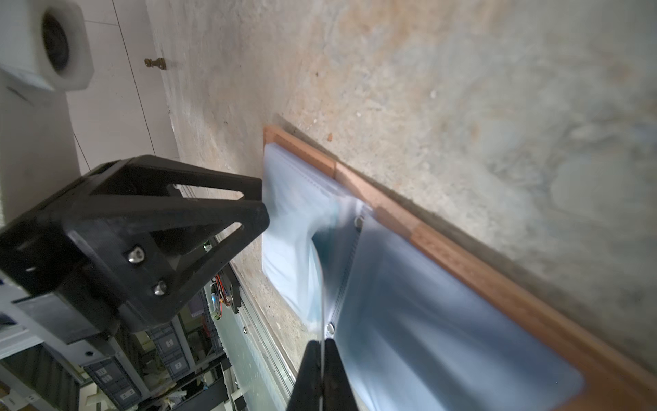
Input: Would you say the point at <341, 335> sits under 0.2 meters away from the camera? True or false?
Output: true
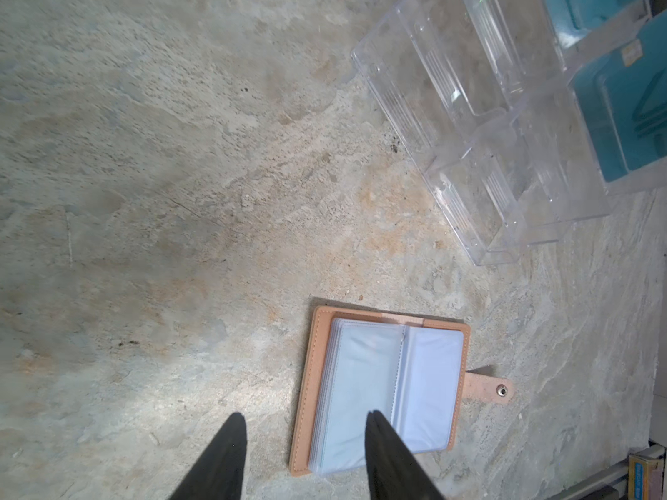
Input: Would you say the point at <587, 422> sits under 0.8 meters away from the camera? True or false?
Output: true
